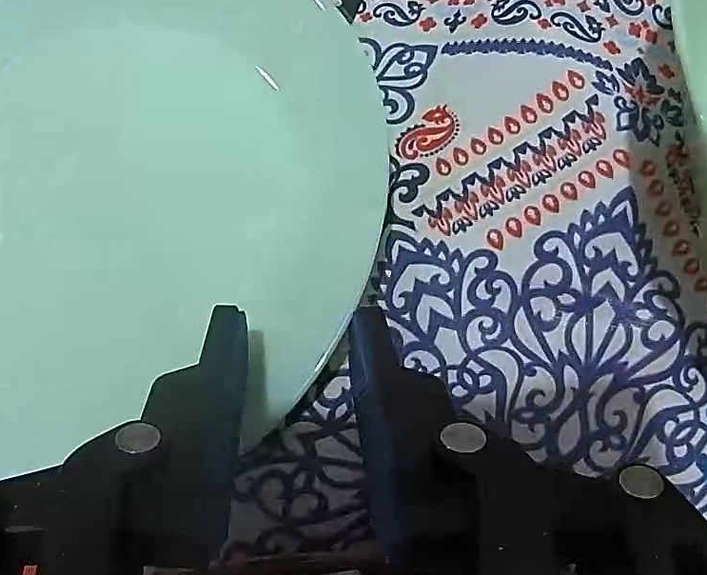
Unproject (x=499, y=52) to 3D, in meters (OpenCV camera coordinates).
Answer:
(0.040, -0.061, 0.144)

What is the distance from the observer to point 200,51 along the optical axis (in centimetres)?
15.9

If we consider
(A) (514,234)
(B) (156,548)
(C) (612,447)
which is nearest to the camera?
(B) (156,548)

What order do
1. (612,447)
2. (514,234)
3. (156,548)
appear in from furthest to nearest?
(514,234) > (612,447) > (156,548)

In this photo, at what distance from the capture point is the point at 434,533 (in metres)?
0.07

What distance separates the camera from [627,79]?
13.5 cm

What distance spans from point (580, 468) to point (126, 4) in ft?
0.61

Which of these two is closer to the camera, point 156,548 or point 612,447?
point 156,548

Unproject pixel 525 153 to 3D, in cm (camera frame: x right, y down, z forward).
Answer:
(4.2, -3.1, 13.5)

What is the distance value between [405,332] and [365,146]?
1.74 inches

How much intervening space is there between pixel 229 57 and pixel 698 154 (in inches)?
4.94

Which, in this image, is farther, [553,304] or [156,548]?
[553,304]

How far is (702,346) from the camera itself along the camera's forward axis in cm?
11.2

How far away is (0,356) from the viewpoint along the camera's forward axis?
14.3cm

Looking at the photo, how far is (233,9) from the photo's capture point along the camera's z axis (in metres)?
0.16

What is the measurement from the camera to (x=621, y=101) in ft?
0.43

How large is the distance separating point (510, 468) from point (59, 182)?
0.15m

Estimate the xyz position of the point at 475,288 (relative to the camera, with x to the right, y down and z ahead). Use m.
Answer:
(0.027, 0.001, 0.128)

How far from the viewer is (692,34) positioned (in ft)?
0.30

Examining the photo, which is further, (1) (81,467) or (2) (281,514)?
(2) (281,514)

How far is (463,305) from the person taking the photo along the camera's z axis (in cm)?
12.7

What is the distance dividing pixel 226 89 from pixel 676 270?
126mm

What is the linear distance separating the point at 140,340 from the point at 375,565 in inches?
3.10
